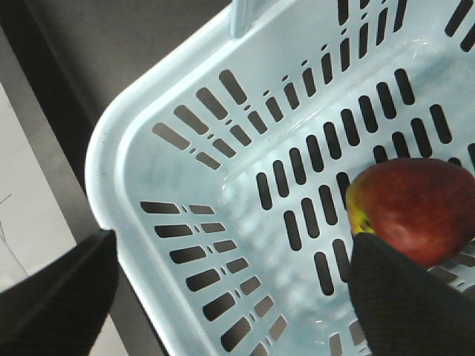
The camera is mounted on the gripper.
jaw tip to the red-and-yellow apple @ x=414, y=202 distance ... 152mm.
tool tip to the handle @ x=246, y=11 along axis ... 81mm.
pre-approach gripper alignment for the handle @ x=246, y=11 ... Right 4mm and up 76mm.
